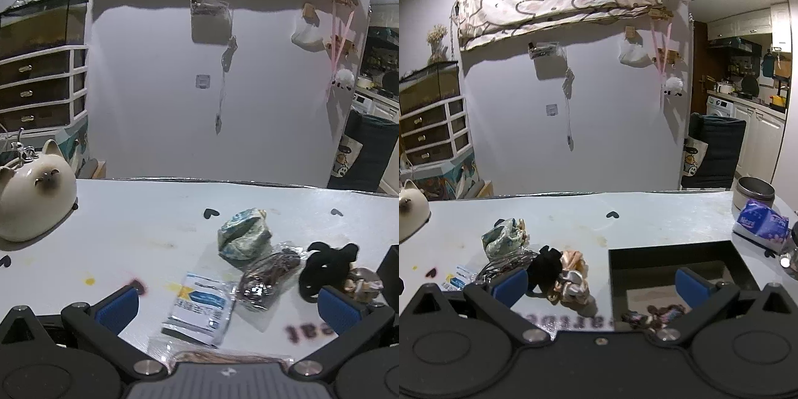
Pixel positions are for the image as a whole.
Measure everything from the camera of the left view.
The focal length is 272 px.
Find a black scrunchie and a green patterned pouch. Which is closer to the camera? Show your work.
Black scrunchie: pixel (329, 267), depth ≈ 33.6 cm
Green patterned pouch: pixel (243, 238), depth ≈ 37.3 cm
Depths: 33.6 < 37.3
Closer: black scrunchie
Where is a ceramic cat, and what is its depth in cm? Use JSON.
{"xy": [30, 201], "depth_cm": 32.4}
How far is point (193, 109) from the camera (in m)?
1.031
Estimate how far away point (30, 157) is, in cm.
33.9
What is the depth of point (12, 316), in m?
0.069
